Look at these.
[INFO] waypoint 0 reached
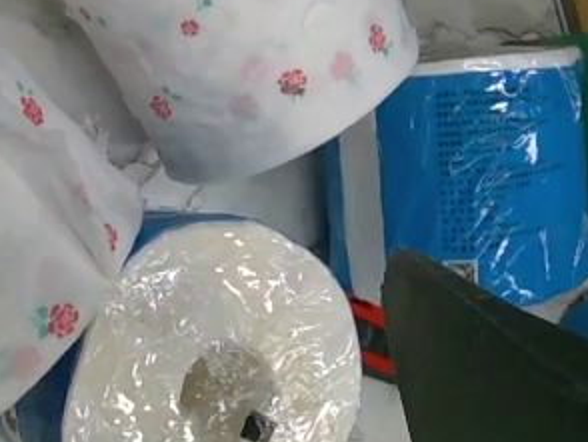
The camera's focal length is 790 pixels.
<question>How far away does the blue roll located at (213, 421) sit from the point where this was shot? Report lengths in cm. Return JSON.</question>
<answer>{"answer_cm": 24.1}</answer>
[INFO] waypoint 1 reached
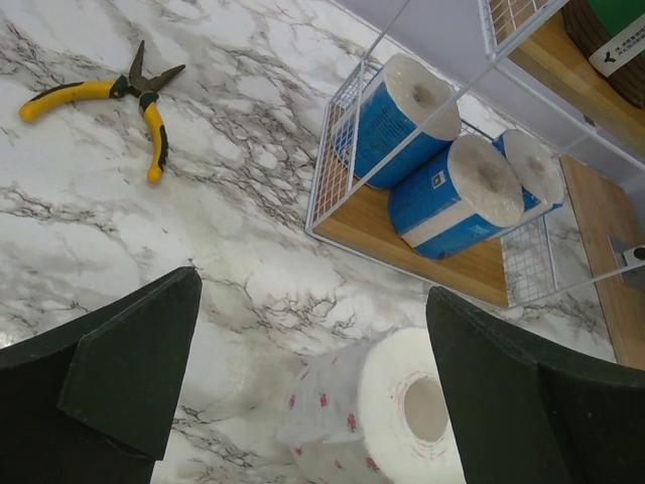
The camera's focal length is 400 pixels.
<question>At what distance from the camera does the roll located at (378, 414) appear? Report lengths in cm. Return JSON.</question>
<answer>{"answer_cm": 24.5}</answer>
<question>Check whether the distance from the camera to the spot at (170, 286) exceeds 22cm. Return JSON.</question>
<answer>{"answer": false}</answer>
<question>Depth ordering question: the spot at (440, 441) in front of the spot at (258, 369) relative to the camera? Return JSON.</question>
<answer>{"answer": true}</answer>
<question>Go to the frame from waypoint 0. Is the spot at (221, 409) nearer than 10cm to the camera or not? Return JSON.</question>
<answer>{"answer": false}</answer>
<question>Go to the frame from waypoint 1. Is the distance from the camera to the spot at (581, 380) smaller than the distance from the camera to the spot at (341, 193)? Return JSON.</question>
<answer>{"answer": true}</answer>
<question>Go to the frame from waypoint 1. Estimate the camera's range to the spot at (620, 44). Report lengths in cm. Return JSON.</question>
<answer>{"answer_cm": 27.2}</answer>
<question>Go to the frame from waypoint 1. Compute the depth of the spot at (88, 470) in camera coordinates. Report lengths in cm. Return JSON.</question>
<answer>{"answer_cm": 8.1}</answer>
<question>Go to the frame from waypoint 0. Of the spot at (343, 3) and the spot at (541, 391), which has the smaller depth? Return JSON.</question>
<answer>{"answer": "spot at (541, 391)"}</answer>
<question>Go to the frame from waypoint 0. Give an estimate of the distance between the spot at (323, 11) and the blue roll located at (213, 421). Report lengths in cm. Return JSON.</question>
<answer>{"answer_cm": 13.3}</answer>
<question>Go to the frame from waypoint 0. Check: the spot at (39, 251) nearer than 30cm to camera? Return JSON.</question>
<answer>{"answer": true}</answer>
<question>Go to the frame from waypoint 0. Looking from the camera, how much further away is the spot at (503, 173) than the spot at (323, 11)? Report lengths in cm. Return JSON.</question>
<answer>{"answer_cm": 6.3}</answer>
